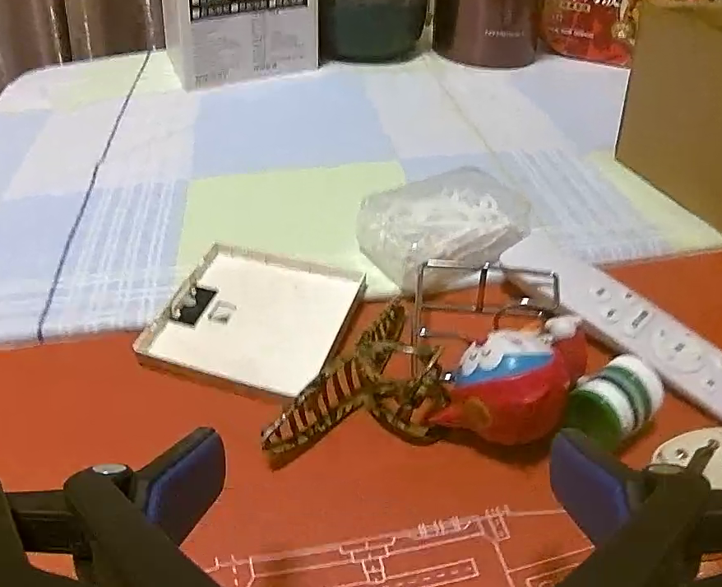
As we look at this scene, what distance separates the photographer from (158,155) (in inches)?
17.07

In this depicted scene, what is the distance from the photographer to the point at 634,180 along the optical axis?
41.5 centimetres

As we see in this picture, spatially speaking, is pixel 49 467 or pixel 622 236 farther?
pixel 622 236

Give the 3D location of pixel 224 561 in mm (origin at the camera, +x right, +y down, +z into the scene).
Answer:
(-50, 95, 202)

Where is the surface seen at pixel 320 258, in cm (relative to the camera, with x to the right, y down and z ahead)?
(-2.3, -2.0, 33.9)

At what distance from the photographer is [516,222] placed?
1.074 feet

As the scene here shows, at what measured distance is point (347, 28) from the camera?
21.88 inches

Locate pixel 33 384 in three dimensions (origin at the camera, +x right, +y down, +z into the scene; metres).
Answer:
(-0.158, 0.044, 0.263)

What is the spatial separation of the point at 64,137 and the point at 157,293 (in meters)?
0.240

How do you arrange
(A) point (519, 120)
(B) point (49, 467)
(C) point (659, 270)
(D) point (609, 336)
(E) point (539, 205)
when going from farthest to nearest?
(A) point (519, 120), (E) point (539, 205), (C) point (659, 270), (D) point (609, 336), (B) point (49, 467)

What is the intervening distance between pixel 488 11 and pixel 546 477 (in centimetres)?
47.7

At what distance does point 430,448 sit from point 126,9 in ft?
4.486

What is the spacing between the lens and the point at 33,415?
25.0 centimetres

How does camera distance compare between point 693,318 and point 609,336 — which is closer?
point 609,336

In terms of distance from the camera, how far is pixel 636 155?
414 millimetres

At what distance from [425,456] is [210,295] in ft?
0.463

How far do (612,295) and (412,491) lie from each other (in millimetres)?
146

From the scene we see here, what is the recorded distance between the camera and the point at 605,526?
0.103 meters

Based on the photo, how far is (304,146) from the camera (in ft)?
1.451

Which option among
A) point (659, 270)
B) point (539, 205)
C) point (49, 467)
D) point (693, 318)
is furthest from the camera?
point (539, 205)

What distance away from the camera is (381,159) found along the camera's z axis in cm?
43.0

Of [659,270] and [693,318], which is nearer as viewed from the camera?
[693,318]

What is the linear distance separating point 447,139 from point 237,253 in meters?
0.205
